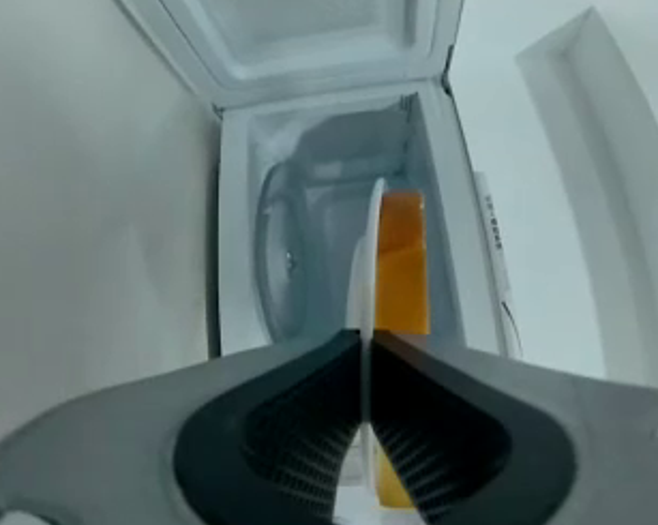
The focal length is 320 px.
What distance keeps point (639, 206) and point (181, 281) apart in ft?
2.666

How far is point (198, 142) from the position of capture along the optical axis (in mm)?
290

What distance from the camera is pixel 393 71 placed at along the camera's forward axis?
257mm

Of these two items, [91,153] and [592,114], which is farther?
[592,114]

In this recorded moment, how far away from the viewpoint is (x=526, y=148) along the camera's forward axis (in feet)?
1.912

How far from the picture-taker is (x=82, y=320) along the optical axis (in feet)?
0.573

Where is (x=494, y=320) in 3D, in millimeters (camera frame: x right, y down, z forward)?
(134, 53, 253)

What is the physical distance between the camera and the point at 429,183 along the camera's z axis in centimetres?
29.8

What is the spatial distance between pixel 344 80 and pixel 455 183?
0.464 ft

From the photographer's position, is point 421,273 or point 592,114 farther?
point 592,114

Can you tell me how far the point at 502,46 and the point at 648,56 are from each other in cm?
33.6

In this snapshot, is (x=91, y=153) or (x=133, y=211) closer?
(x=91, y=153)

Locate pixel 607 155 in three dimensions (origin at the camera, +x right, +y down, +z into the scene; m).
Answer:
(0.628, -0.209, 0.544)

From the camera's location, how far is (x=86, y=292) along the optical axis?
178 mm

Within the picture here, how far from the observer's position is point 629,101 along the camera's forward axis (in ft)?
1.425

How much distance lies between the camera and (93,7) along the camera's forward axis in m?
0.145

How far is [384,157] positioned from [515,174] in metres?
0.317
